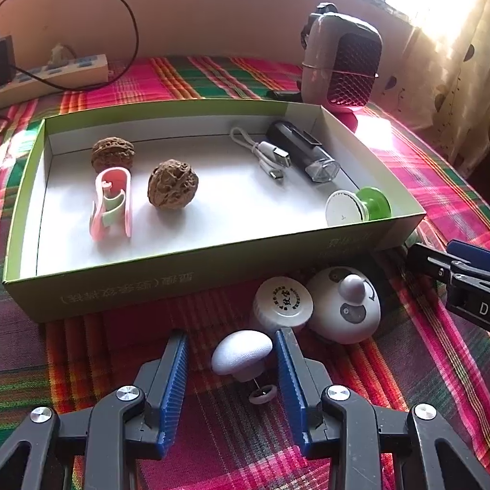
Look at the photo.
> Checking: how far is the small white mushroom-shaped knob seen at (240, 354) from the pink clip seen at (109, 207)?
109 mm.
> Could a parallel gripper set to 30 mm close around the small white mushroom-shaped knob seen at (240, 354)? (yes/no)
Yes.
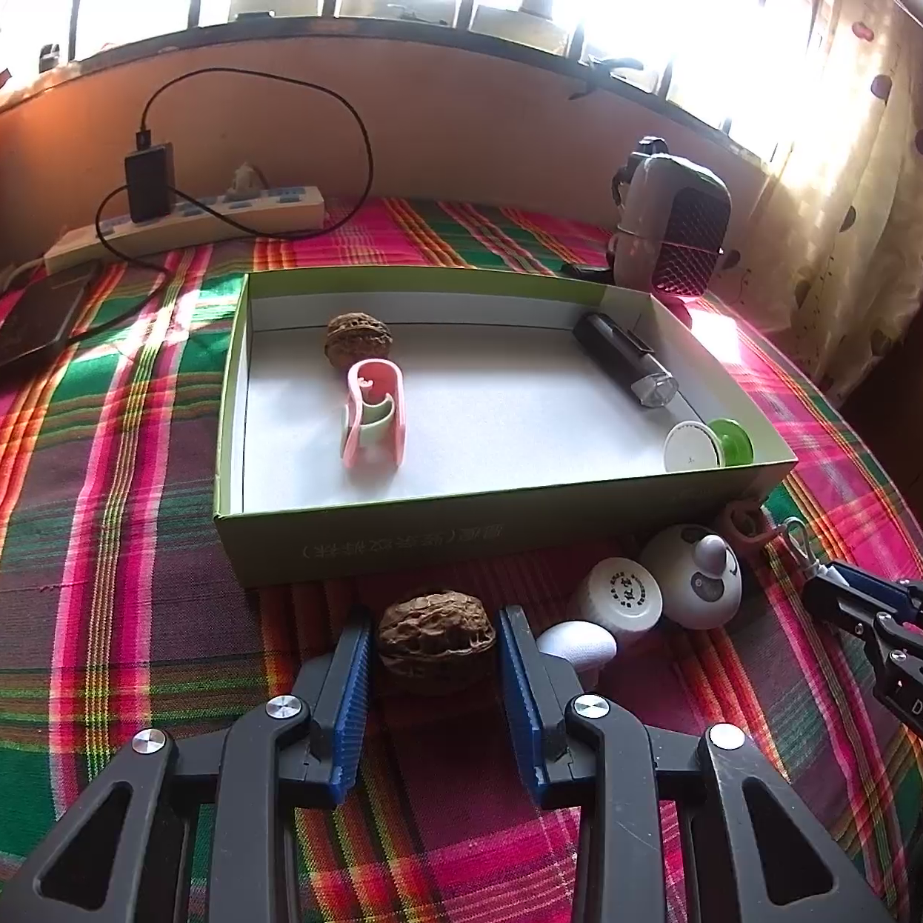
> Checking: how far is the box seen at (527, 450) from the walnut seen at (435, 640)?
104 mm.
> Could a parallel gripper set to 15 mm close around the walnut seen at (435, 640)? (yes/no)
No.
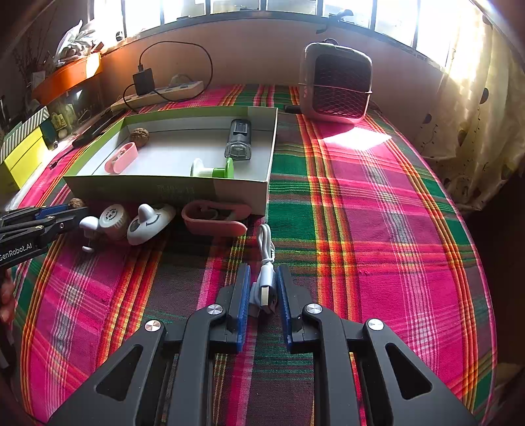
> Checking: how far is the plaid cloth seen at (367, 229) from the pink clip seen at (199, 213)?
135 mm.
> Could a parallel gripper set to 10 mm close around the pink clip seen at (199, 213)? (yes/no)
No.
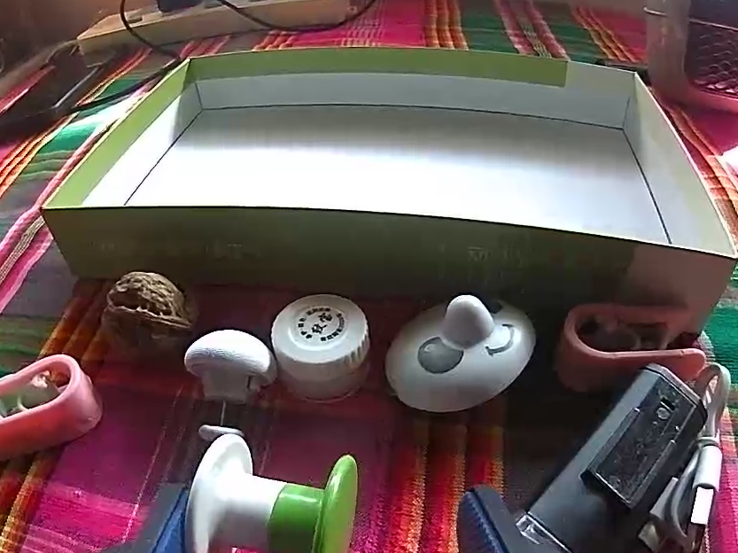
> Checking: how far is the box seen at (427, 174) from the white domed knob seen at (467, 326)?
112 mm.
